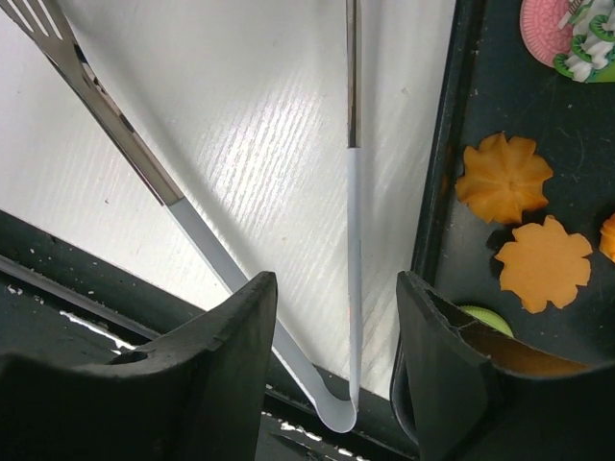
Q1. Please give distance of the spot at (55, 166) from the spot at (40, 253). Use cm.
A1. 6.0

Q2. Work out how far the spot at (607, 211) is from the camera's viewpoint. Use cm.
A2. 18.8

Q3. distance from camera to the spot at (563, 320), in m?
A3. 0.203

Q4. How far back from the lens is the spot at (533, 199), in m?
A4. 0.184

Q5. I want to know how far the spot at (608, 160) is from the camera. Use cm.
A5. 18.3

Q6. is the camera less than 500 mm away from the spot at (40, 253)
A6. Yes.

